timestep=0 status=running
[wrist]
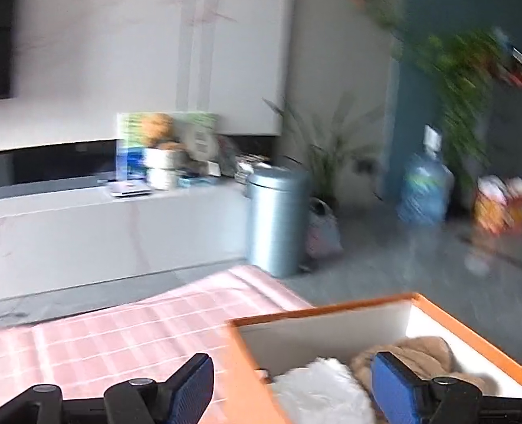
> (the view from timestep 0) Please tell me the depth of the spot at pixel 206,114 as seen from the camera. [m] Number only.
1.86
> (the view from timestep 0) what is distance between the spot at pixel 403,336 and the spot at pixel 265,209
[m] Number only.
1.22
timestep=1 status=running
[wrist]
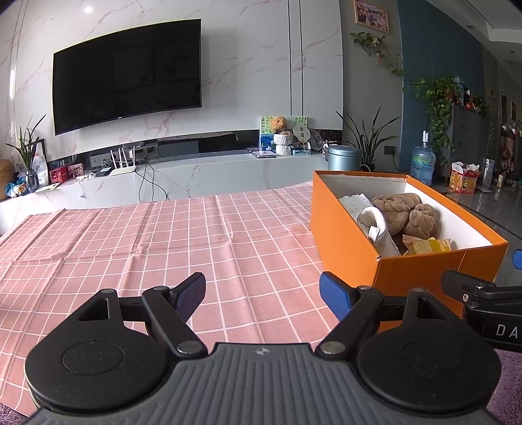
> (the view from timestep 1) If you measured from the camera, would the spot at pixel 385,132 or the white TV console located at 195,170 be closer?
white TV console located at 195,170
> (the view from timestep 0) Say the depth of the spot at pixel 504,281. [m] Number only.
1.78
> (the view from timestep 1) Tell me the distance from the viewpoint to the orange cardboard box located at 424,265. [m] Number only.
0.18
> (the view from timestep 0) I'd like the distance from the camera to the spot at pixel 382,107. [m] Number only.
2.39
